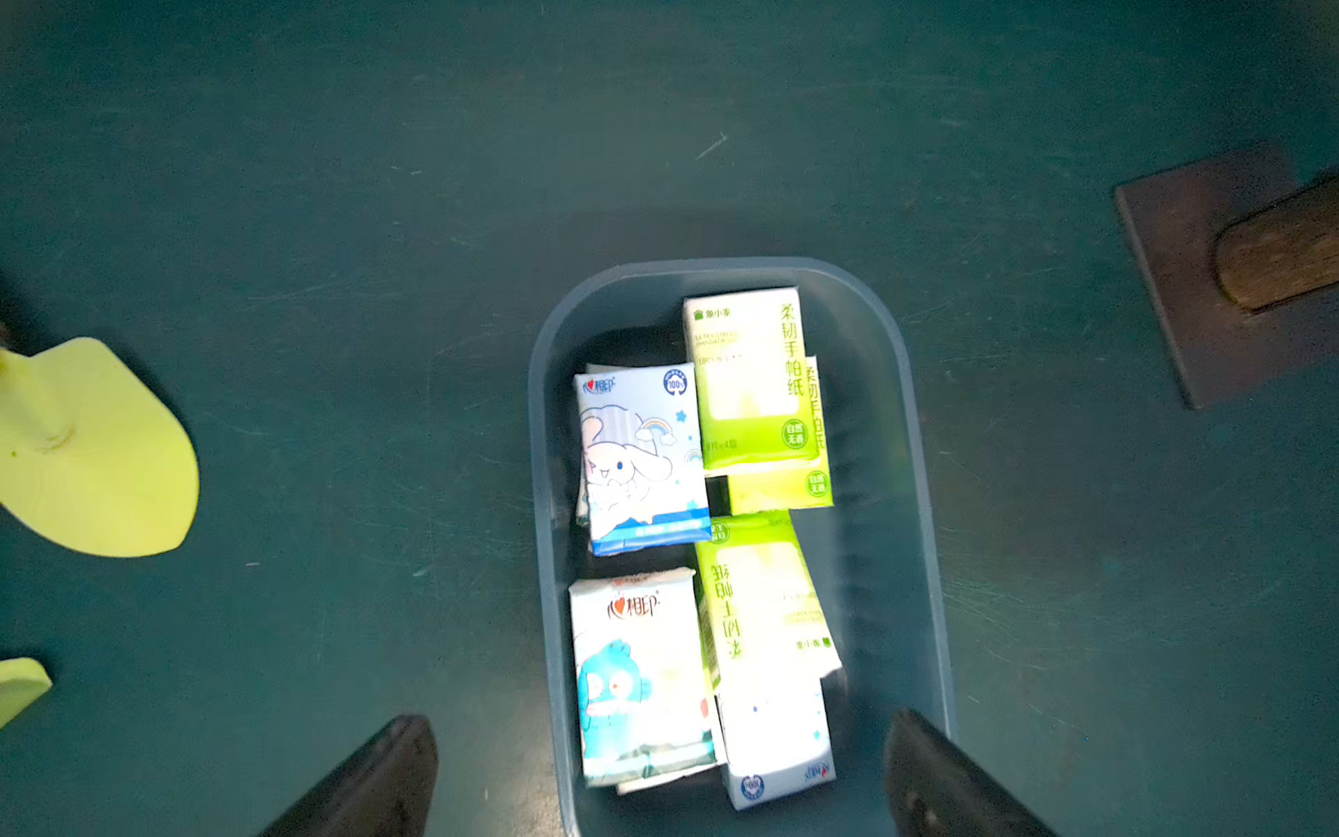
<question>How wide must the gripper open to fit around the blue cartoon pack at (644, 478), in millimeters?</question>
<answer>52</answer>
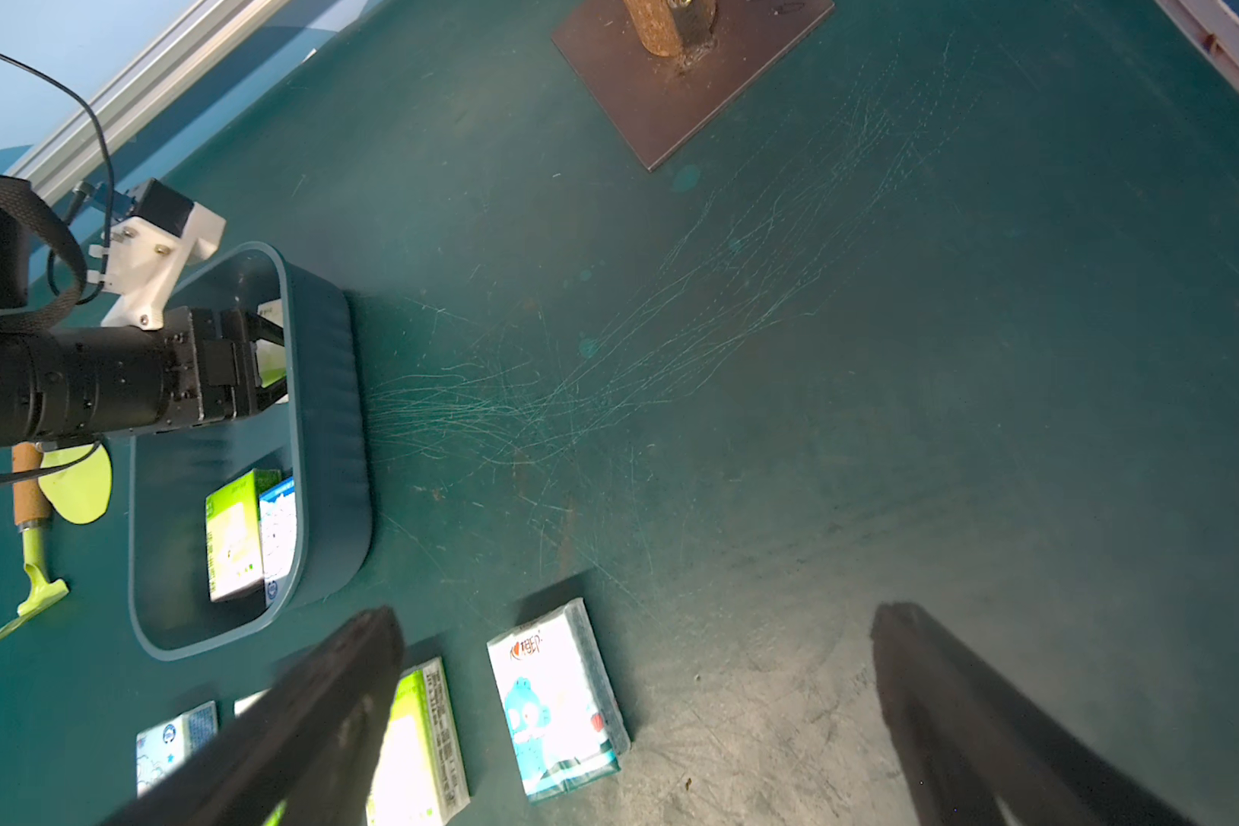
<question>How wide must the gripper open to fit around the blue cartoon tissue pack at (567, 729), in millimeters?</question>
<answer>57</answer>
